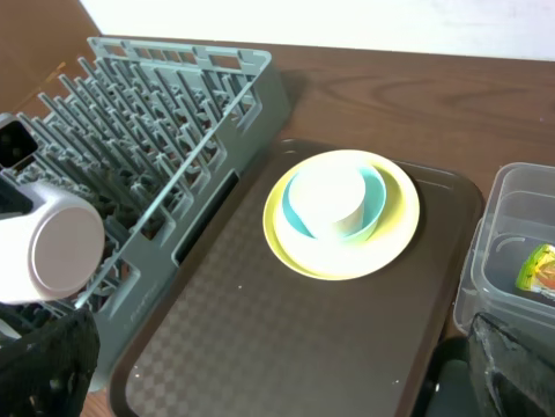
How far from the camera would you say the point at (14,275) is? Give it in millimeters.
316 mm

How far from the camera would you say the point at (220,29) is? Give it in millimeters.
781 mm

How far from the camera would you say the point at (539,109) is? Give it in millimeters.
475 mm

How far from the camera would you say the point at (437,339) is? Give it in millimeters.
353 mm

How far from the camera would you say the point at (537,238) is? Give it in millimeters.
379 mm

